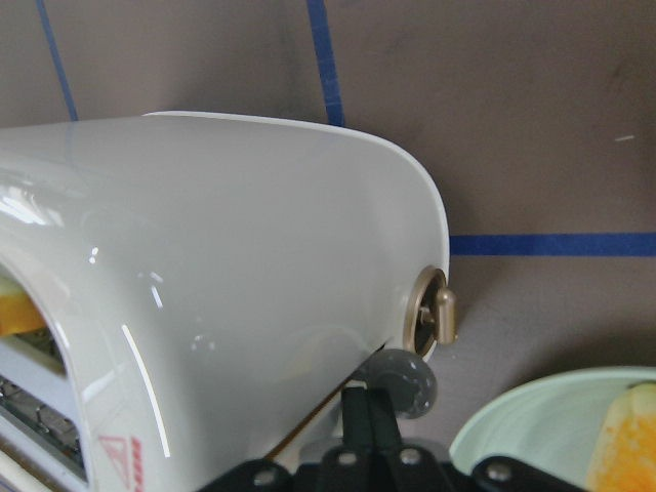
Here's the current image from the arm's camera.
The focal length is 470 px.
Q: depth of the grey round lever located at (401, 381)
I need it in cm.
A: 15.4 cm
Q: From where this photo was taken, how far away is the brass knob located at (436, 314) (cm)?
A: 19.1 cm
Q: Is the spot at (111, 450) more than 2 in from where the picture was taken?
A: yes
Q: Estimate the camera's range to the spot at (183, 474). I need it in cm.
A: 10.9 cm
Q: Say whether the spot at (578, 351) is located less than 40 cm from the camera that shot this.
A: yes
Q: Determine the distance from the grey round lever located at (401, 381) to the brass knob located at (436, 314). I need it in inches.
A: 1.8 in
